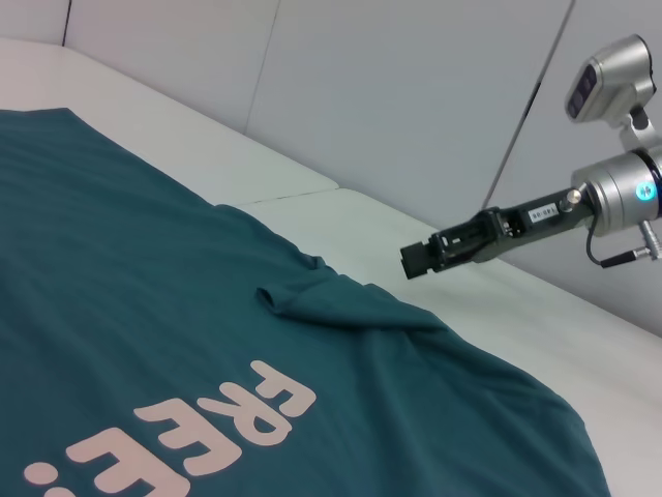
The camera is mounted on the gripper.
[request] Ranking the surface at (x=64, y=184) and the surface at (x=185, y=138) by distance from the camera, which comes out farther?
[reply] the surface at (x=185, y=138)
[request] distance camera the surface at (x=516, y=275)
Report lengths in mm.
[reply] around 767 mm
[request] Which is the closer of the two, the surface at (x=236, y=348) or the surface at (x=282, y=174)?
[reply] the surface at (x=236, y=348)
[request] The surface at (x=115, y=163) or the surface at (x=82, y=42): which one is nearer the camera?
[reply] the surface at (x=115, y=163)
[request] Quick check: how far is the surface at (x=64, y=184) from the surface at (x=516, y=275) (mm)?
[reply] around 514 mm
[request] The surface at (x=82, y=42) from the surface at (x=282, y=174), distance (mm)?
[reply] around 497 mm
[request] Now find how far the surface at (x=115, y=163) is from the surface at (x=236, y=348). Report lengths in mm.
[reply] around 318 mm
